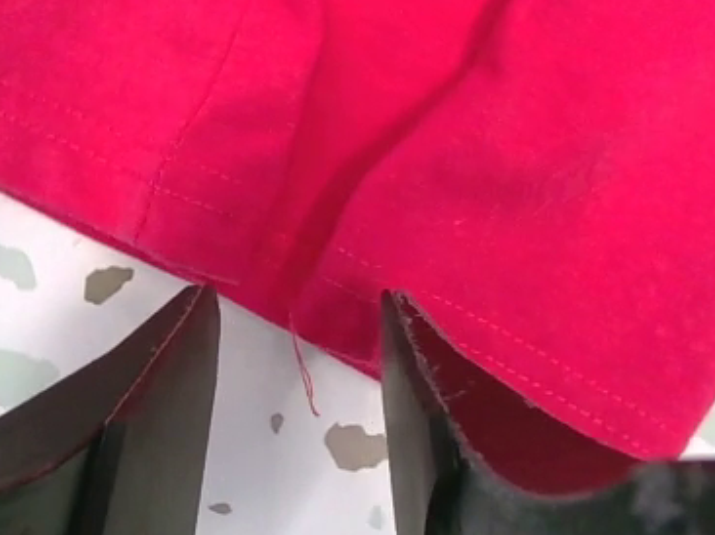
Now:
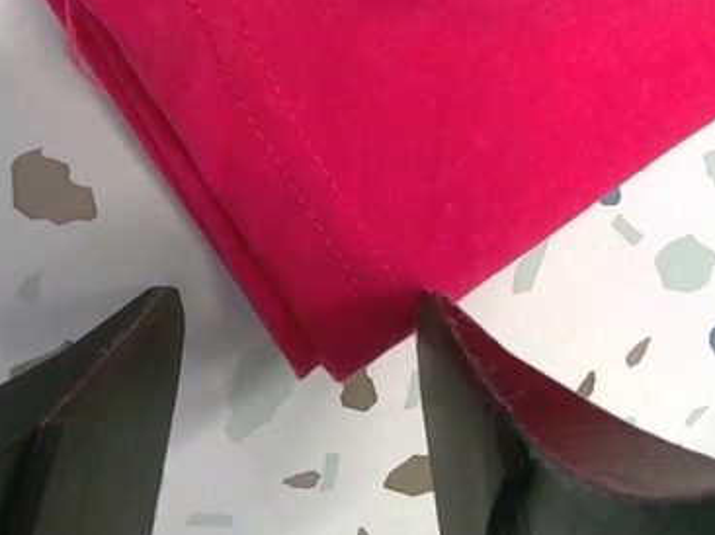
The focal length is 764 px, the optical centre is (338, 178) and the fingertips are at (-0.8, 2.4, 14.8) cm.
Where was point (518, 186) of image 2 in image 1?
[714, 284]
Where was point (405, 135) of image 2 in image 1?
[595, 291]
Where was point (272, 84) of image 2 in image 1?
[465, 312]
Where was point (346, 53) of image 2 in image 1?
[511, 259]
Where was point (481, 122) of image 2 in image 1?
[651, 250]
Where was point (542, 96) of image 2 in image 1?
[694, 202]
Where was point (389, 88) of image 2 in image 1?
[562, 265]
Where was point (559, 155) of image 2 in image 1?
out of view
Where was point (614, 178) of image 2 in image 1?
out of view
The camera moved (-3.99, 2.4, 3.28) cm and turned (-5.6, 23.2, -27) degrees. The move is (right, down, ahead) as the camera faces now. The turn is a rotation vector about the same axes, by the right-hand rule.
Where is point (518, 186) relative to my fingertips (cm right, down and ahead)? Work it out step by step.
In image 1: (714, 284)
Lens distortion: small
Without the rotation = (714, 284) rotated by (5.6, -23.2, 27) degrees = (324, 279)
Disparity in x = 324 − 518 = -194 px
Pixels from centre = 324 − 338 = -14 px
Depth = (focal length × move right − pixels from centre × move ahead) / disparity = (764 × (-3.99) − (-14) × 3.28) / (-194) = (-3048.36 − (-45.92)) / (-194) = -3002.44 / (-194) = 15.5 cm
Right of the camera = (x − centre x) × depth / focal length = (518 − 338) × 15.5 / 764 = 3.7 cm
Down from the camera = (y − centre y) × depth / focal length = (186 − 178) × 15.5 / 764 = 0.2 cm
Offset = (right, down, depth) − fingertips = (3.7, 0.2, 15.5) − (-0.8, 2.4, 14.8) = (4.5, -2.2, 0.7) cm
Between the fingers? no
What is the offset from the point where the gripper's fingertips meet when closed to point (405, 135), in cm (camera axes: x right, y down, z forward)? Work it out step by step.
In image 1: (595, 291)
Lens distortion: small
Without the rotation = (595, 291) rotated by (5.6, -23.2, 27) degrees = (228, 243)
Disparity in x = 228 − 405 = -177 px
Pixels from centre = 228 − 338 = -110 px
Depth = (focal length × move right − pixels from centre × move ahead) / disparity = (764 × (-3.99) − (-110) × 3.28) / (-177) = (-3048.36 − (-360.8)) / (-177) = -2687.56 / (-177) = 15.2 cm
Right of the camera = (x − centre x) × depth / focal length = (405 − 338) × 15.2 / 764 = 1.3 cm
Down from the camera = (y − centre y) × depth / focal length = (135 − 178) × 15.2 / 764 = -0.9 cm
Offset = (right, down, depth) − fingertips = (1.3, -0.9, 15.2) − (-0.8, 2.4, 14.8) = (2.1, -3.3, 0.4) cm
Between the fingers? no
